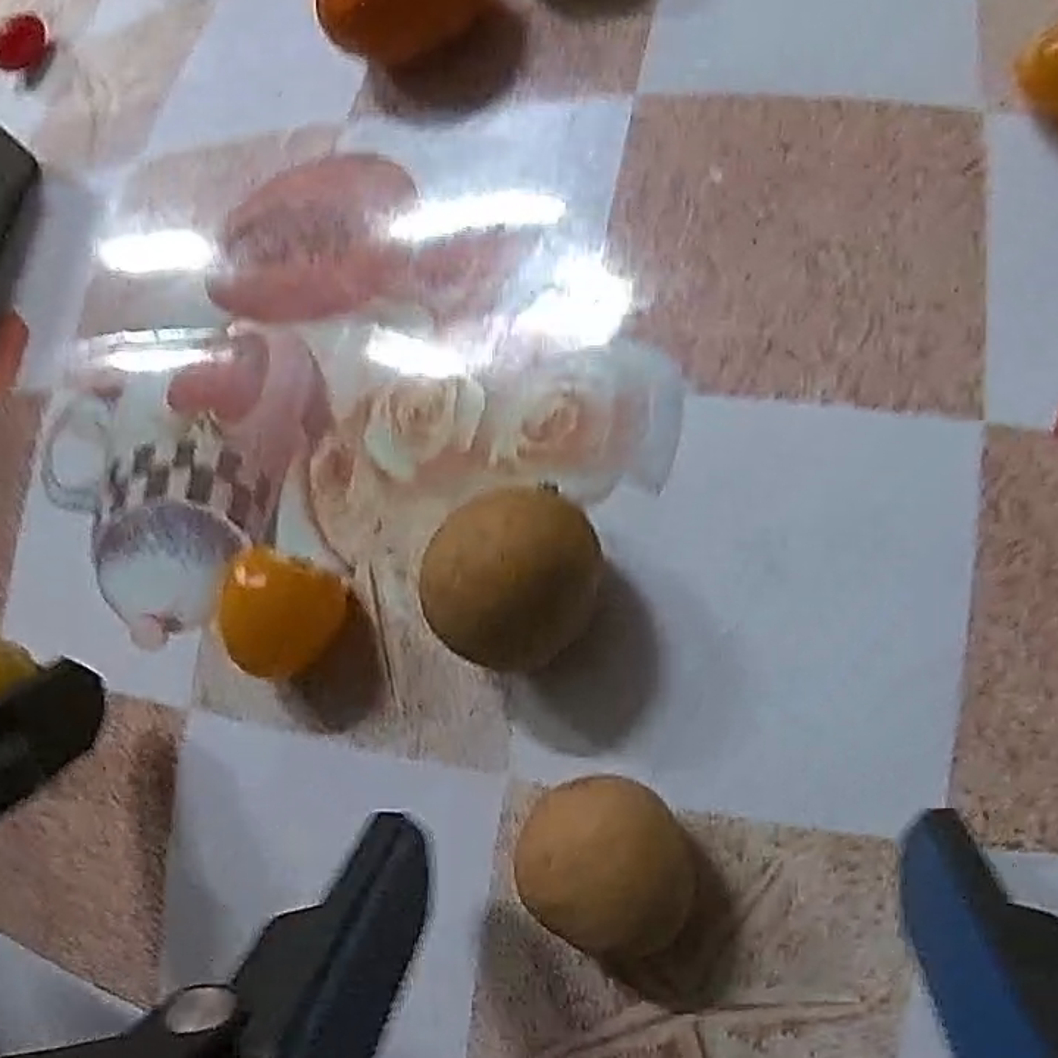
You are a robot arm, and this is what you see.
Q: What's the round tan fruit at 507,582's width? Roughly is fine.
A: About 1 inch across.
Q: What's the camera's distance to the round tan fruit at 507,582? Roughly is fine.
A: Somewhere near 5 inches.
